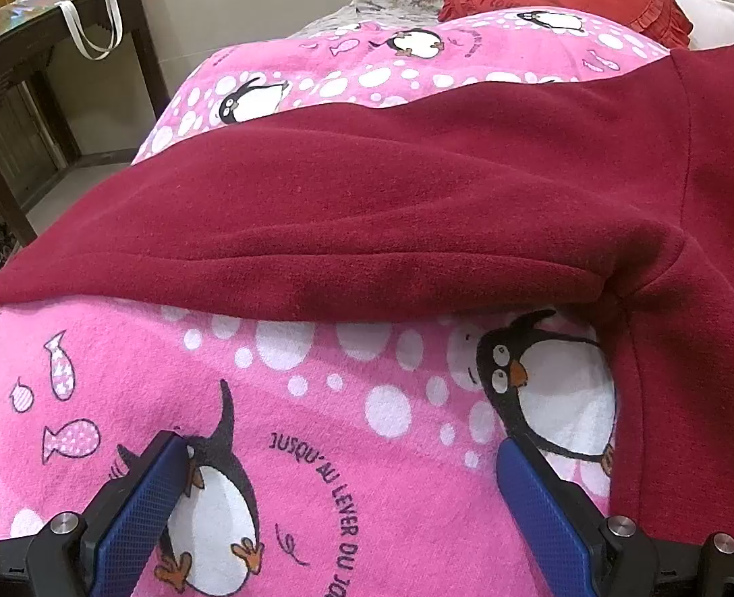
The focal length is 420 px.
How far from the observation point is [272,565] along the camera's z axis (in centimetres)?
8.4

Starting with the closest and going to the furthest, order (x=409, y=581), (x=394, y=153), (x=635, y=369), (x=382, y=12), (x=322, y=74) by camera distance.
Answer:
(x=409, y=581) < (x=635, y=369) < (x=394, y=153) < (x=322, y=74) < (x=382, y=12)

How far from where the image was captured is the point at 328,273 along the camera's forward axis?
0.373 feet

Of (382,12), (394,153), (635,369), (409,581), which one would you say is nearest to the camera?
(409,581)

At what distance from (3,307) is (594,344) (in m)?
0.254

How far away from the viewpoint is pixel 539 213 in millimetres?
113

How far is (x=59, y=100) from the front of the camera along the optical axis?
58.43 inches

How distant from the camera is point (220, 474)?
0.320 feet

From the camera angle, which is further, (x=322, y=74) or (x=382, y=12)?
(x=382, y=12)

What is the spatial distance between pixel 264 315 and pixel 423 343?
4.8 centimetres

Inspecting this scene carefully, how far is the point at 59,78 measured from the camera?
1373 mm

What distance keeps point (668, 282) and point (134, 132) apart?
2005 millimetres

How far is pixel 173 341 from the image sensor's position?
0.391 ft

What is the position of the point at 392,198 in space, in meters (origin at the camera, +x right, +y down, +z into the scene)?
(0.008, -0.030, 0.124)

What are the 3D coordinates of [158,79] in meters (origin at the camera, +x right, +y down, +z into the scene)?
(-0.809, -0.900, 1.351)

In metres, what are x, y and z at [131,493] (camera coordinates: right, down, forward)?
(-0.051, 0.042, 0.073)

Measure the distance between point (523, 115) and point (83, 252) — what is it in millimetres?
187

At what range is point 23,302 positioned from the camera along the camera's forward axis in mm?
141

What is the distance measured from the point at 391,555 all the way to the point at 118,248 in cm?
13.8

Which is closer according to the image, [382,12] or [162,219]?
[162,219]

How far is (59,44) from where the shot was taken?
1.209 m

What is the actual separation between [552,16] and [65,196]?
2.017 meters

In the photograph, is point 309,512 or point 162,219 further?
point 162,219
